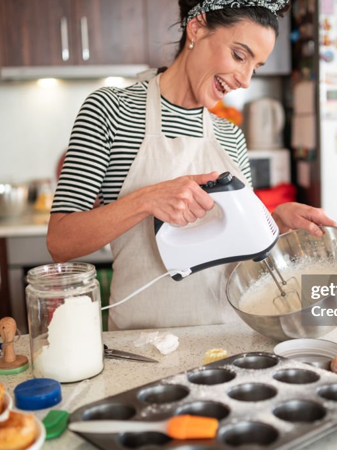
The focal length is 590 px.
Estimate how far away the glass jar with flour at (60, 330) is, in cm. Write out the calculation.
Edges: (60, 263), (70, 383)
True span parallel to the image plane: about 20.1 cm
Span in the image = sqrt((70 - 60)^2 + (383 - 263)^2) = 120 px
Depth = focal length * true span / span in the image = 590 * 20.1 / 120 = 98.8 cm
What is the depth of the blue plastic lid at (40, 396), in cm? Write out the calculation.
Edges: (13, 395), (61, 395)
True span parallel to the image plane: about 7.4 cm
Span in the image = 61 - 13 = 48 px
Depth = focal length * true span / span in the image = 590 * 7.4 / 48 = 91.0 cm
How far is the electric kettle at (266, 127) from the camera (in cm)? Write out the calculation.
Edges: (264, 97), (264, 150)
True span parallel to the image plane: about 27.7 cm
Span in the image = 150 - 97 = 53 px
Depth = focal length * true span / span in the image = 590 * 27.7 / 53 = 308.4 cm
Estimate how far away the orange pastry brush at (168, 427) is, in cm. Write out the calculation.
Edges: (68, 427), (218, 427)
True span parallel to the image plane: about 19.4 cm
Span in the image = 218 - 68 = 150 px
Depth = focal length * true span / span in the image = 590 * 19.4 / 150 = 76.3 cm
